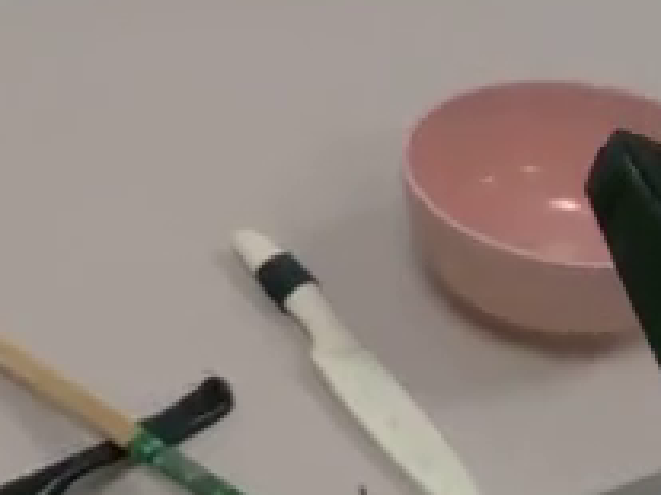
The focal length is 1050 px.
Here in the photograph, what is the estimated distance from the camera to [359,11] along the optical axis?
77.4 centimetres

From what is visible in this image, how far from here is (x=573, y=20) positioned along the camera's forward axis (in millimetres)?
772

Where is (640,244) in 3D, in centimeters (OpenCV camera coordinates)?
(3.4, 0.0, 12.8)

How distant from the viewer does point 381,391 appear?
464 mm

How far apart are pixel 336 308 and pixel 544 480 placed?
0.127 meters

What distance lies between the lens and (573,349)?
502mm

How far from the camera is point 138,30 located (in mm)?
746

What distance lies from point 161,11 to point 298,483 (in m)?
0.449

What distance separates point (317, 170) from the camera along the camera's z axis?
60.8 centimetres

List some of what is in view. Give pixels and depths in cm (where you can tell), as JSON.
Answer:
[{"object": "pink bowl", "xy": [566, 205]}, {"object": "white knife", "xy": [368, 381], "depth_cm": 46.7}]

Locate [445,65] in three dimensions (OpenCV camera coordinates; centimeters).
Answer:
(7.2, -12.0, 71.4)

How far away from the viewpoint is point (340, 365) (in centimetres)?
47.3

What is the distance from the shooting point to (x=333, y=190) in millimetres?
594

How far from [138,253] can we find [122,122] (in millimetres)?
134
